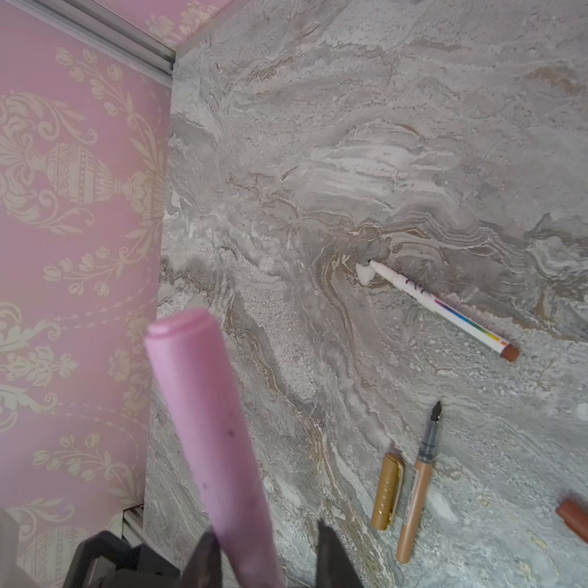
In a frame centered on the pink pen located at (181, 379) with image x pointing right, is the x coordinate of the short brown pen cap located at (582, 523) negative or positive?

Positive

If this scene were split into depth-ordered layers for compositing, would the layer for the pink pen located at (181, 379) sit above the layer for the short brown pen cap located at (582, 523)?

Yes

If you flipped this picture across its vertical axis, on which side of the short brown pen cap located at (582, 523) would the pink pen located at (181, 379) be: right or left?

Right

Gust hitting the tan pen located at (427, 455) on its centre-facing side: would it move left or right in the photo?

Right

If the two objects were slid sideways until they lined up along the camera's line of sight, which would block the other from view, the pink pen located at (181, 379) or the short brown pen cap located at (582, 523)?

The pink pen

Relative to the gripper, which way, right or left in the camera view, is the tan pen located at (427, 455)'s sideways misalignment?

Right

